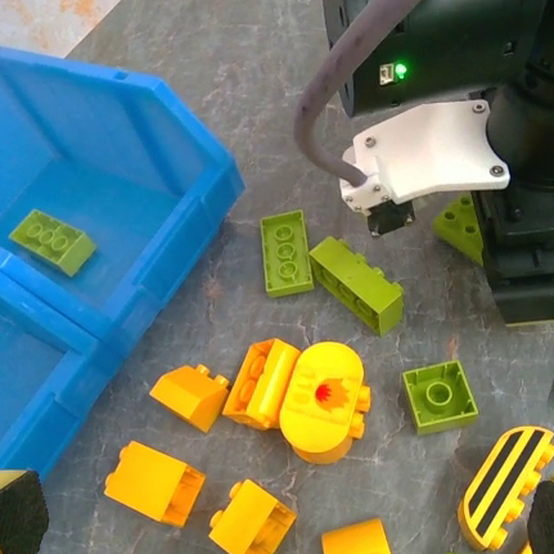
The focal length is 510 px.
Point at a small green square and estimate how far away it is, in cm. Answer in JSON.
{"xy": [440, 399], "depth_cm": 27.9}
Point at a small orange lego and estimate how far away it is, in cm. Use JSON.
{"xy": [252, 527], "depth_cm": 23.5}
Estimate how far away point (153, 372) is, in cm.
34.2
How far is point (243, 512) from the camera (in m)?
0.239
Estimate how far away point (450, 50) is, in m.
0.159
